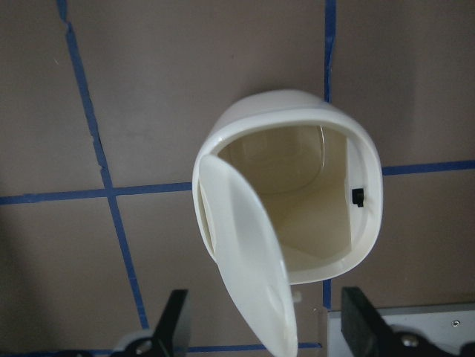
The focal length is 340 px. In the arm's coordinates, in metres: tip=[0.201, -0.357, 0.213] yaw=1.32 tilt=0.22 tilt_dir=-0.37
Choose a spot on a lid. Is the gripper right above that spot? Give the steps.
Lid: pixel (249, 260)
Spot straight below the gripper: (262, 263)
Offset right in the image ≈ -0.007 m
Offset up in the image ≈ -0.004 m
Image right, in the arm's axes = (cos(yaw), sin(yaw)) = (cos(1.32), sin(1.32)) = (0.248, 0.969)
Image up, in the arm's axes = (-sin(yaw), cos(yaw)) = (-0.969, 0.248)
Move = offset right × image right + offset up × image up = -0.007 × (0.248, 0.969) + (-0.004) × (-0.969, 0.248) = (0.002, -0.008) m
Goal = tip + move = (0.201, -0.357) + (0.002, -0.008) = (0.203, -0.365) m
Length of the move = √(0.002² + (-0.008)²) = 0.008 m
Lined up (within 0.02 m)? 0.008 < 0.02, so yes
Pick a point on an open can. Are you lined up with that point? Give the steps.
Open can: pixel (311, 200)
Spot straight below the gripper: (262, 263)
Offset right in the image ≈ 0.055 m
Offset up in the image ≈ -0.025 m (measured in the arm's xy plane; from this camera angle, the point appears above the landing spot)
Image right, in the arm's axes = (cos(yaw), sin(yaw)) = (cos(1.32), sin(1.32)) = (0.248, 0.969)
Image up, in the arm's axes = (-sin(yaw), cos(yaw)) = (-0.969, 0.248)
Move = offset right × image right + offset up × image up = 0.055 × (0.248, 0.969) + (-0.025) × (-0.969, 0.248) = (0.038, 0.047) m
Goal = tip + move = (0.201, -0.357) + (0.038, 0.047) = (0.239, -0.310) m
Length of the move = √(0.038² + 0.047²) = 0.060 m
Lined up (within 0.02 m)? 0.060 ≥ 0.02, so no
